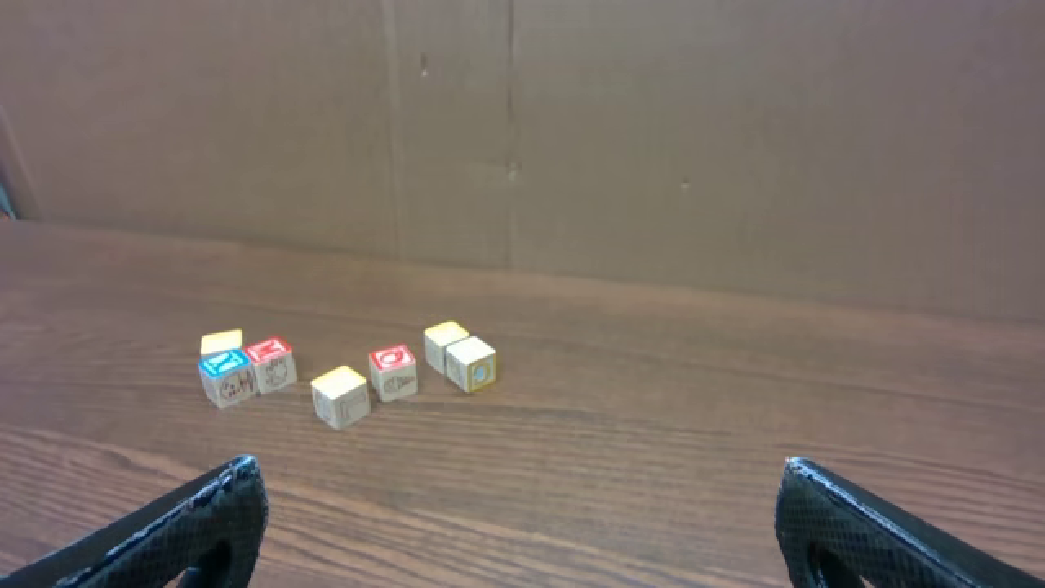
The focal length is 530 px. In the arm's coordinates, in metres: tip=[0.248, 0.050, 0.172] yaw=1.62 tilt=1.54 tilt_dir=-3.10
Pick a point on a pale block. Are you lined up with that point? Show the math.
Pale block: pixel (338, 394)
Spot straight below the gripper: below the picture
Offset right in the picture ≈ -0.127 m
Offset up in the picture ≈ 0.236 m
Picture right, in the arm's axes = (cos(yaw), sin(yaw)) = (cos(1.62), sin(1.62)) = (-0.049, 0.999)
Picture up, in the arm's axes = (-sin(yaw), cos(yaw)) = (-0.999, -0.049)
Move = offset right · picture right + offset up · picture up = -0.127 · (-0.049, 0.999) + 0.236 · (-0.999, -0.049) = (-0.230, -0.138) m
New position = tip + move = (0.248, 0.050) + (-0.230, -0.138) = (0.018, -0.088) m
Length of the move = √((-0.230)² + (-0.138)²) = 0.268 m
Lined up (within 0.02 m)? 0.268 ≥ 0.02, so no
